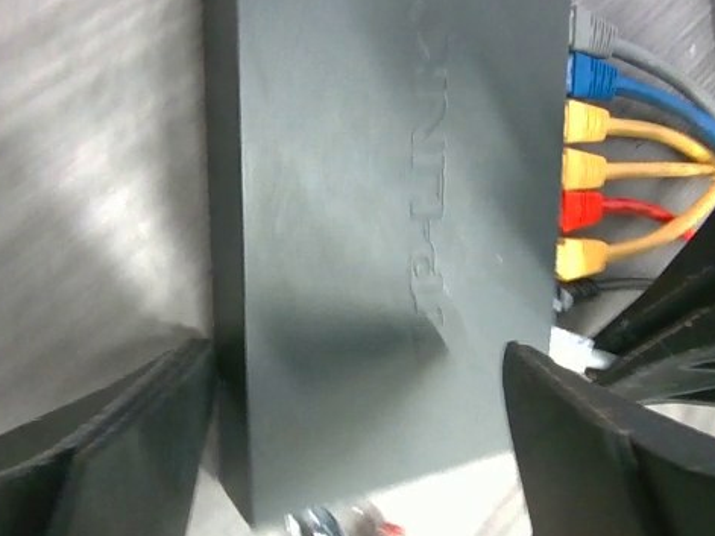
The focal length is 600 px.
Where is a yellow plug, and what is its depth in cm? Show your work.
Position in the image: (583, 258)
Edges: (582, 239), (582, 277)
Apparent span = 277 - 239 = 38 px
Real span: about 1.3 cm
Depth = focal length * real span / apparent span = 600 * 1.3 / 38 = 20.5 cm
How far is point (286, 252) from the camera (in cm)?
13.2
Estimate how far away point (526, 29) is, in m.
0.159
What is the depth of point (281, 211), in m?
0.130
